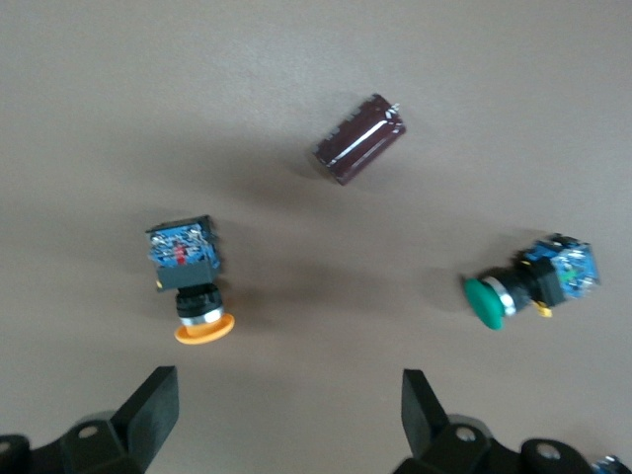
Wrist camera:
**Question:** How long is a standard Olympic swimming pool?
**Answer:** An Olympic swimming pool is 50 metres long.

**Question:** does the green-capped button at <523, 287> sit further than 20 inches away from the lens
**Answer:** no

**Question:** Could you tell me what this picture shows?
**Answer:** Two push buttons with coloured caps and a dark shiny cylinder lie spread out on a plain greyish surface, with black gripper fingers reaching in from the bottom edge.

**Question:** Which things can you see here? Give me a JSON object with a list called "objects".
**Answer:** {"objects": ["push button with a yellow-orange cap", "push button with a green cap", "dark shiny cylinder", "black gripper fingers"]}

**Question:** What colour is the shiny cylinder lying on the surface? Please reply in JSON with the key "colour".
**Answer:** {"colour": "dark brown"}

